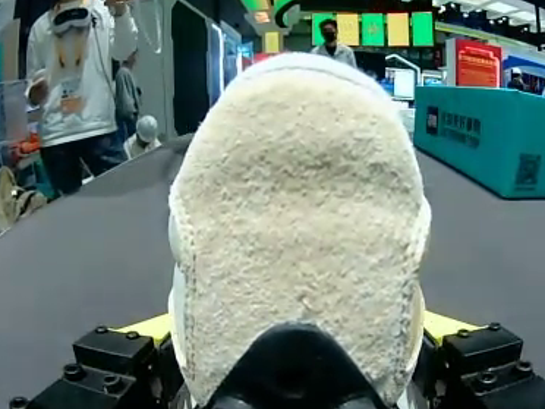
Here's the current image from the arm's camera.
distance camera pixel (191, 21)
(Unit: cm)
About 483 centimetres.

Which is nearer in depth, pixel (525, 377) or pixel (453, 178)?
Pixel (525, 377).

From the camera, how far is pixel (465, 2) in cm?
About 516 centimetres.

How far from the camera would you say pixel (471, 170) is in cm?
About 40 centimetres.

